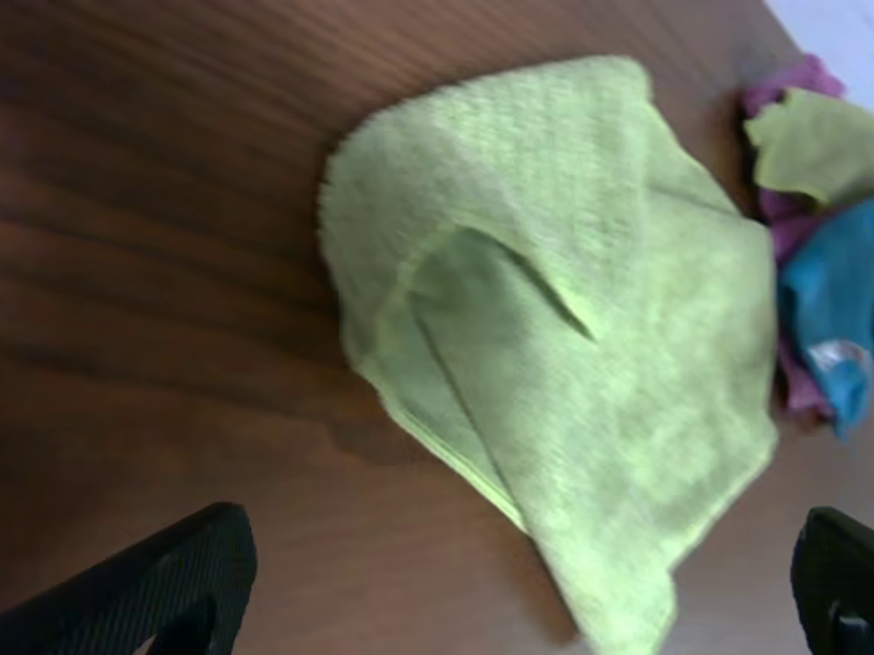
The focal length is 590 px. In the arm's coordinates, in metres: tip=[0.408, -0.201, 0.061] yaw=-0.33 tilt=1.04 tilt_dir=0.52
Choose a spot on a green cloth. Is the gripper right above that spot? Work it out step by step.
Green cloth: at (596, 364)
Spot straight below the gripper: (290, 514)
Offset right in the picture ≈ 0.103 m
Offset up in the picture ≈ 0.049 m
Picture right, in the arm's axes = (cos(yaw), sin(yaw)) = (cos(-0.33), sin(-0.33)) = (0.946, -0.324)
Picture up, in the arm's axes = (-sin(yaw), cos(yaw)) = (0.324, 0.946)
Move = offset right · picture right + offset up · picture up = 0.103 · (0.946, -0.324) + 0.049 · (0.324, 0.946) = (0.113, 0.013) m
New position = tip + move = (0.408, -0.201) + (0.113, 0.013) = (0.521, -0.188) m
Length of the move = √(0.113² + 0.013²) = 0.114 m
Lined up (within 0.02 m)? 0.114 ≥ 0.02, so no
